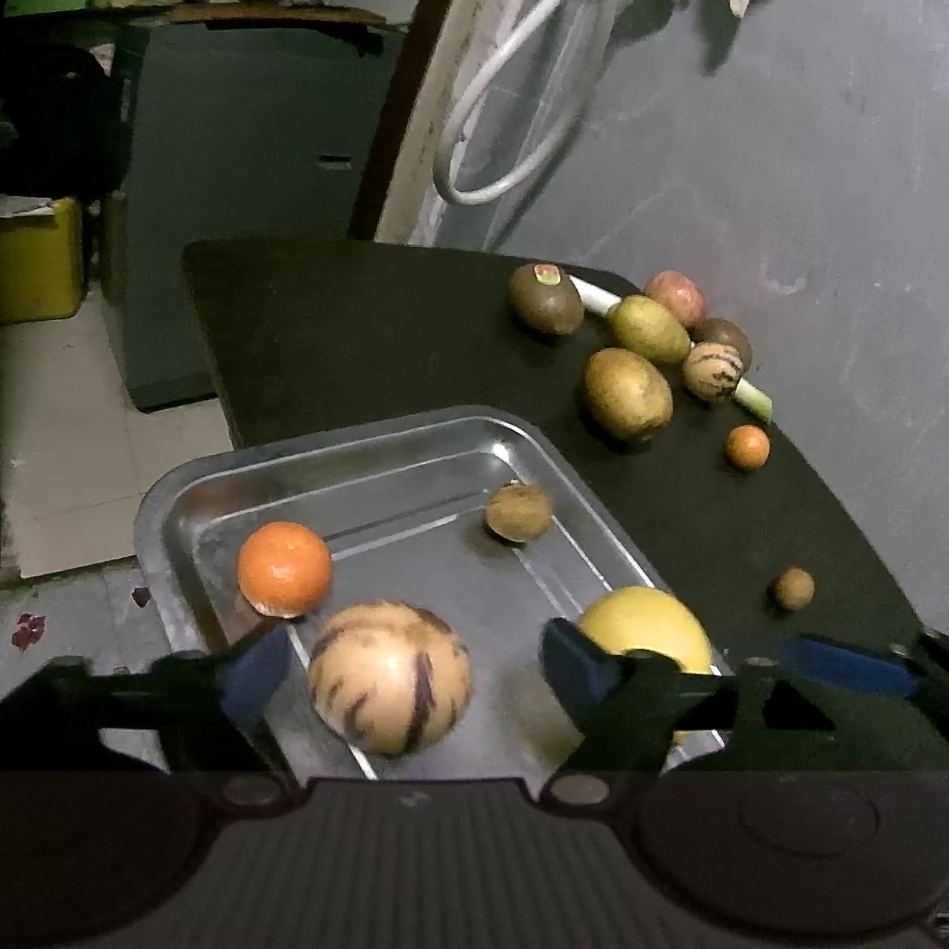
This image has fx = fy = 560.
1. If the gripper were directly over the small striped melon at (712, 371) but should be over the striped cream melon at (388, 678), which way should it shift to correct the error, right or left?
Left
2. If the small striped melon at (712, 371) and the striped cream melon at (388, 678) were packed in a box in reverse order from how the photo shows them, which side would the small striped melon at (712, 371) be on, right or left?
Left
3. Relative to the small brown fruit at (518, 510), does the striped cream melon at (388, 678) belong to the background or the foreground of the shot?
The foreground
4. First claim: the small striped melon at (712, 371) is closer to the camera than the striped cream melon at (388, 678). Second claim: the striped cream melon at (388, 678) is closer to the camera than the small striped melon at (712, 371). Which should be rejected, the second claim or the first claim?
The first claim
